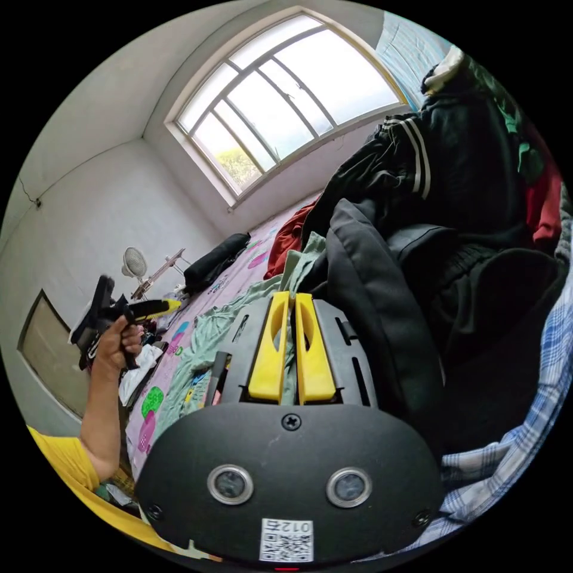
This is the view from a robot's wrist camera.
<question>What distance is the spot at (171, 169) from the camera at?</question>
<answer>About 8.4 ft</answer>
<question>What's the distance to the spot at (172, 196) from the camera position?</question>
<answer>About 8.9 ft</answer>
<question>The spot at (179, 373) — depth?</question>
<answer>About 1.9 ft</answer>
